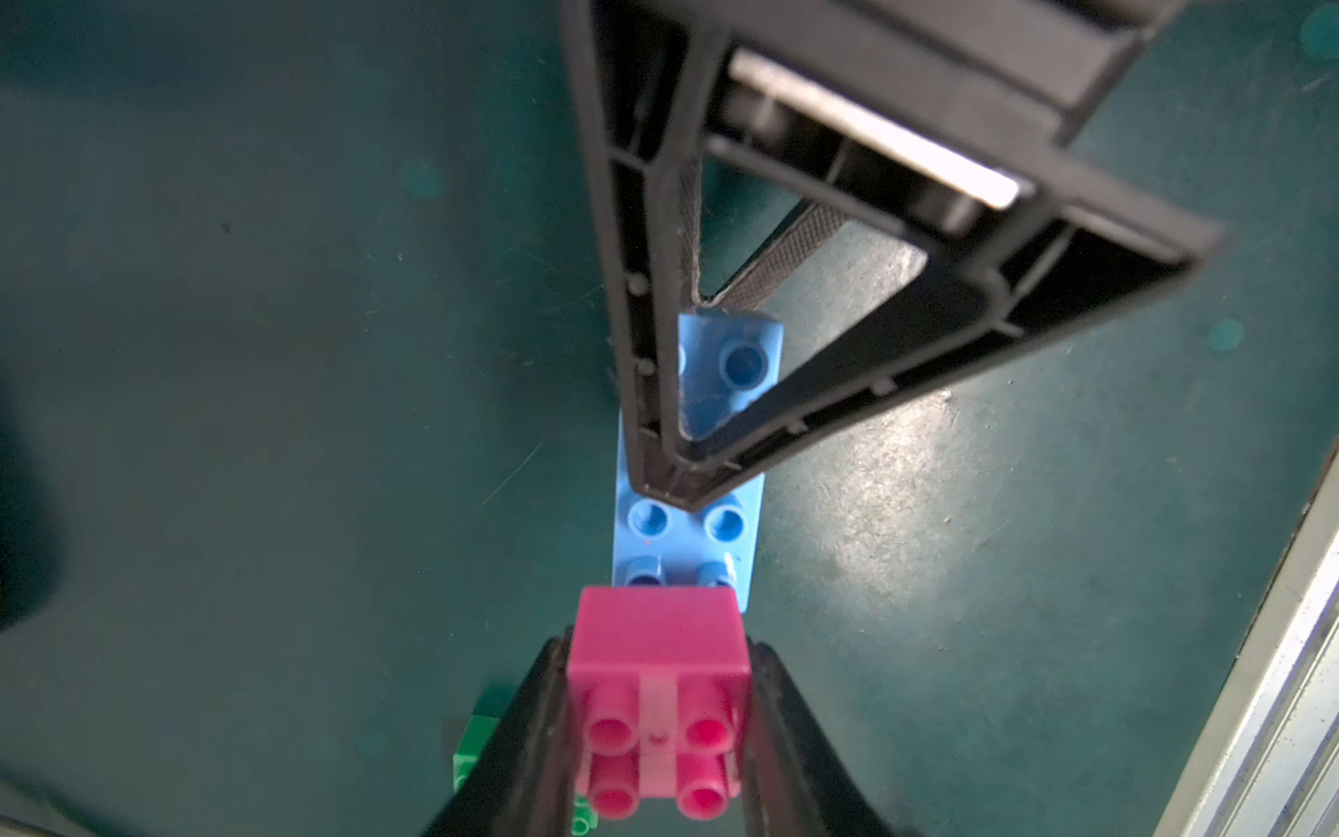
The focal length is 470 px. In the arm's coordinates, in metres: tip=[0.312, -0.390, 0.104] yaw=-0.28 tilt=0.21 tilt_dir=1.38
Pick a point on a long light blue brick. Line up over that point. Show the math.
Long light blue brick: at (685, 536)
Spot straight below the gripper: (665, 672)
Gap right in the picture ≈ 0.005 m
Gap up in the picture ≈ 0.017 m
Picture right, in the arm's axes = (cos(yaw), sin(yaw)) = (cos(-0.28), sin(-0.28)) = (0.961, -0.276)
Picture up, in the arm's axes = (-sin(yaw), cos(yaw)) = (0.276, 0.961)
Move = gap right × picture right + gap up × picture up = 0.005 × (0.961, -0.276) + 0.017 × (0.276, 0.961) = (0.009, 0.015) m
Target = tip + move = (0.312, -0.390) + (0.009, 0.015) = (0.321, -0.375) m
Distance to move = √(0.009² + 0.015²) = 0.017 m
Already lined up (within 0.02 m)? 0.017 < 0.02, so yes
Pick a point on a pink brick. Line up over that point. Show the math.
Pink brick: at (659, 697)
Spot straight below the gripper: (665, 672)
Gap right in the picture ≈ -0.001 m
Gap up in the picture ≈ 0.006 m (as if seen from straight overhead; perspective puts the point's pixel below the landing spot)
Picture right, in the arm's axes = (cos(yaw), sin(yaw)) = (cos(-0.28), sin(-0.28)) = (0.961, -0.276)
Picture up, in the arm's axes = (-sin(yaw), cos(yaw)) = (0.276, 0.961)
Move = gap right × picture right + gap up × picture up = -0.001 × (0.961, -0.276) + 0.006 × (0.276, 0.961) = (0.001, 0.006) m
Target = tip + move = (0.312, -0.390) + (0.001, 0.006) = (0.313, -0.384) m
Distance to move = √(0.001² + 0.006²) = 0.006 m
Already lined up (within 0.02 m)? 0.006 < 0.02, so yes
